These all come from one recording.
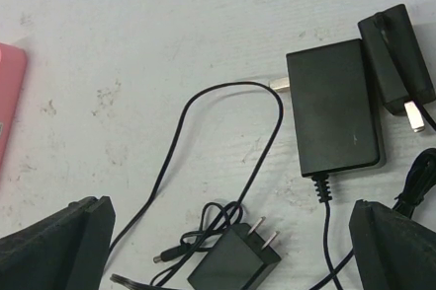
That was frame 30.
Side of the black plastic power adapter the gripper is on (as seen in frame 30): left
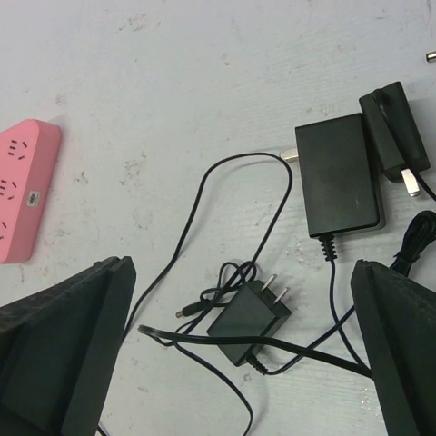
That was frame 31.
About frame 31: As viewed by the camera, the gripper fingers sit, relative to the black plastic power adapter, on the left.
